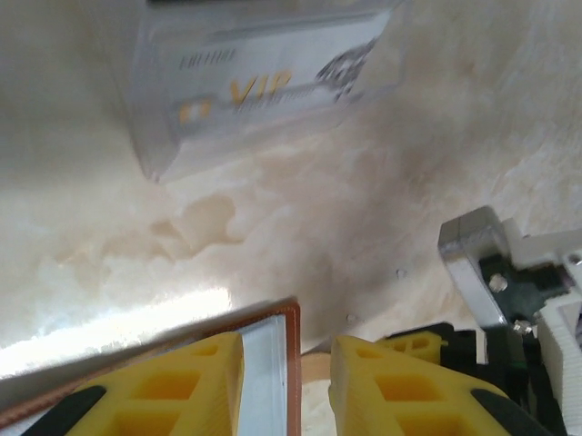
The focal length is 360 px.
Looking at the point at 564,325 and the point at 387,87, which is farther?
the point at 387,87

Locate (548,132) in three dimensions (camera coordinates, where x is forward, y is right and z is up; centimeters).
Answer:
(34.2, 25.5, 8.6)

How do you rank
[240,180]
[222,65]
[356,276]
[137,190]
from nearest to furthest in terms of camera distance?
[222,65]
[137,190]
[240,180]
[356,276]

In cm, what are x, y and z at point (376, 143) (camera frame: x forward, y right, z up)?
(21.6, 5.5, 4.7)

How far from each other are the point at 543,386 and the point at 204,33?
0.179 m

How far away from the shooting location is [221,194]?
167 millimetres

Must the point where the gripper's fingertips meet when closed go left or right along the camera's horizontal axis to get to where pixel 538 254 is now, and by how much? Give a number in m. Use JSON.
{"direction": "right", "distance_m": 0.086}

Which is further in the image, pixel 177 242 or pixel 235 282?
pixel 235 282

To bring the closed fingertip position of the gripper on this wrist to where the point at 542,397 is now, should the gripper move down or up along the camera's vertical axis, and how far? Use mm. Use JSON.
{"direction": "down", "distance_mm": 34}

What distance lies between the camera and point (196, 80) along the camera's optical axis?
112 millimetres

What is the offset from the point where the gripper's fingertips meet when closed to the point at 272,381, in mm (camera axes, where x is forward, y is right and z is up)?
(106, -8, -56)

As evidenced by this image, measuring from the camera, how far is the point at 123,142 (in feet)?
0.455

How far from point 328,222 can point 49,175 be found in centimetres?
13.8

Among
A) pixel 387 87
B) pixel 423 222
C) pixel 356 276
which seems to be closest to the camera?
pixel 387 87

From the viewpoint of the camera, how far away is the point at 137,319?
0.158 meters

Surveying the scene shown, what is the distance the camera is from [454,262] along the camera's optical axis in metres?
0.138

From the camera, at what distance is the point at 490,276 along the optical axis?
0.424ft

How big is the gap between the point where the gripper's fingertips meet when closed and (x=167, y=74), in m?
0.085

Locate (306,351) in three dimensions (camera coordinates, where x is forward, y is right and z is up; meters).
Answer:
(0.223, 0.013, -0.081)

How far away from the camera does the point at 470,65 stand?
24.9 centimetres

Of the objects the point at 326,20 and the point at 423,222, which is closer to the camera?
the point at 326,20

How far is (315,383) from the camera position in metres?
0.235

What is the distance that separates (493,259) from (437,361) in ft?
0.248

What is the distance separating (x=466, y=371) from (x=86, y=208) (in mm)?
176

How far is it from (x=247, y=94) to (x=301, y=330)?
0.471 ft

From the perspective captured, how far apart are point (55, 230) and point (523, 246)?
0.564 feet

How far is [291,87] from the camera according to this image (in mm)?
142
